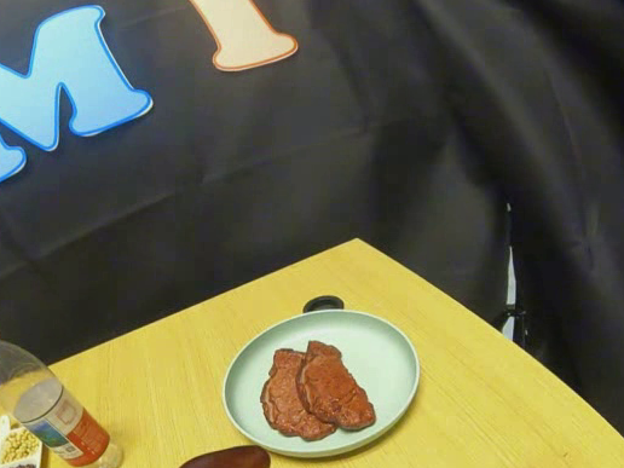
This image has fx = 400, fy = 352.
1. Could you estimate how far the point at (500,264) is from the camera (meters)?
Roughly 0.82 m from the viewpoint.
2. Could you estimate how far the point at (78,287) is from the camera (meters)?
Roughly 0.58 m from the viewpoint.
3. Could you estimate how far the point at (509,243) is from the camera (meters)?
Roughly 0.81 m from the viewpoint.
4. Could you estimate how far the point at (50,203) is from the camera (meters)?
Roughly 0.54 m from the viewpoint.
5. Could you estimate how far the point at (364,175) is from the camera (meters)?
Roughly 0.72 m from the viewpoint.
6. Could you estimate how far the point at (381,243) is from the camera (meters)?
Roughly 0.76 m from the viewpoint.
